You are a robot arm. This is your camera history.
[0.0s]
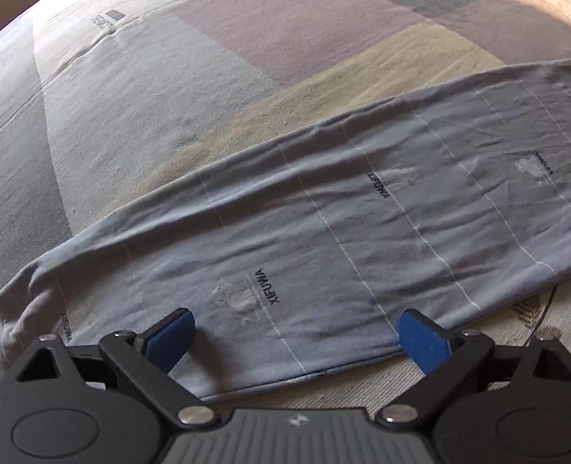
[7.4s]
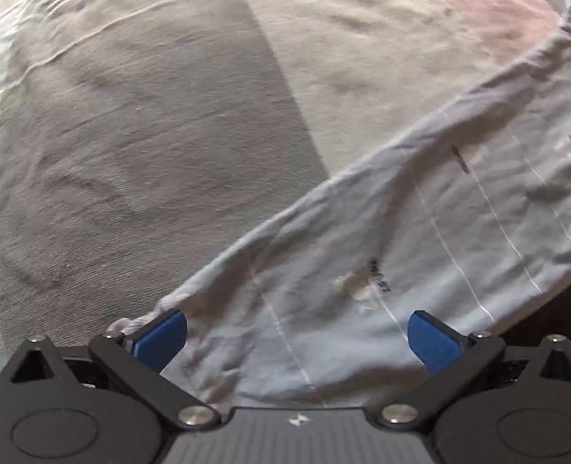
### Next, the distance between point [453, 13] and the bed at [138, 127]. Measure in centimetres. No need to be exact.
approx 28 cm

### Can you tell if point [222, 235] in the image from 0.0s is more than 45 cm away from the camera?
no

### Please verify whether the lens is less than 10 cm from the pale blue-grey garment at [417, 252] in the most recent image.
no

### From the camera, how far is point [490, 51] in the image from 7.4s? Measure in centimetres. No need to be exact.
Roughly 23 cm.

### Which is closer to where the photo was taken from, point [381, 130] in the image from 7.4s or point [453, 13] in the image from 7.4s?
Pretty sure it's point [381, 130] in the image from 7.4s.

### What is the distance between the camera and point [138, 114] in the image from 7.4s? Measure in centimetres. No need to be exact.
Estimated at 21 cm.

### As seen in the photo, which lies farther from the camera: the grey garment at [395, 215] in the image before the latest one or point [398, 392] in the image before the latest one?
The grey garment at [395, 215] in the image before the latest one is further.

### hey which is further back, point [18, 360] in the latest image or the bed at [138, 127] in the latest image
The bed at [138, 127] in the latest image is more distant.

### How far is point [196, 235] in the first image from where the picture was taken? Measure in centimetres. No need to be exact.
Looks like 18 cm.

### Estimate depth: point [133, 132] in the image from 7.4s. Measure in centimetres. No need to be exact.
I'd estimate 21 cm.

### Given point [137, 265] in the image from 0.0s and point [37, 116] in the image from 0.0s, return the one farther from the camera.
Point [37, 116] in the image from 0.0s is the farther one.

